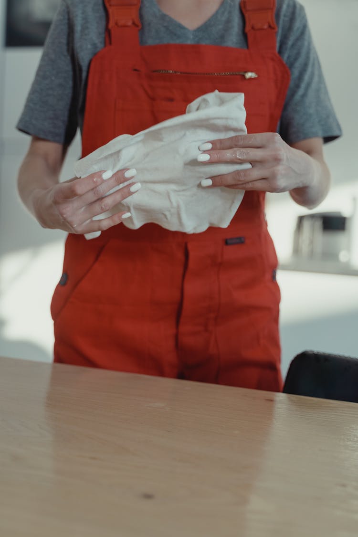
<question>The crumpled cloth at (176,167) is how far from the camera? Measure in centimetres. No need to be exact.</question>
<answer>That's 114 centimetres.</answer>
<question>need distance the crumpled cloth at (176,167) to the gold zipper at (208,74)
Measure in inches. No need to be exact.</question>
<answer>Approximately 9 inches.</answer>
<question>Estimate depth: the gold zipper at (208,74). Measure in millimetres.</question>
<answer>Maybe 1303 millimetres.</answer>
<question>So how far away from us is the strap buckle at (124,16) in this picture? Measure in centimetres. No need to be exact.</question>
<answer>Roughly 132 centimetres.</answer>
